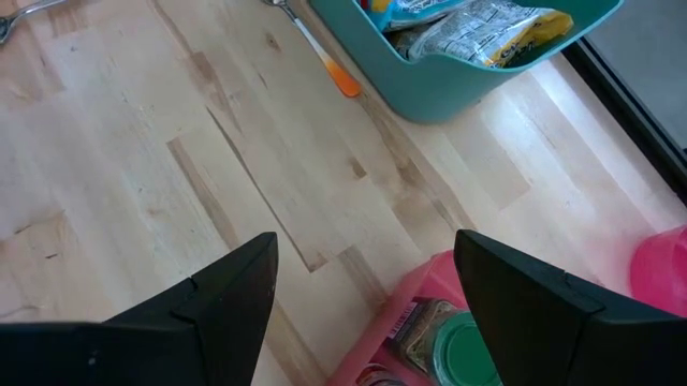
Within 1.7 inches, is the end effector aimed at the pink tray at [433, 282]? Return a boolean.

False

In the picture from the camera on the wrist, what's the up/down difference between the spoon at [345, 80] and the gripper's direction line? Answer in inches.

1.5 up

Could you work out how far sideways the hand has to go to line up with the spoon at [345, 80]? Answer in inches.

0.3 to the left

Along the approach direction, how far is the pink tray past the fingertips? Answer in inches.

4.1

How far must the jaws travel forward to reach the level of the spoon at [345, 80]? Answer in inches.

9.7

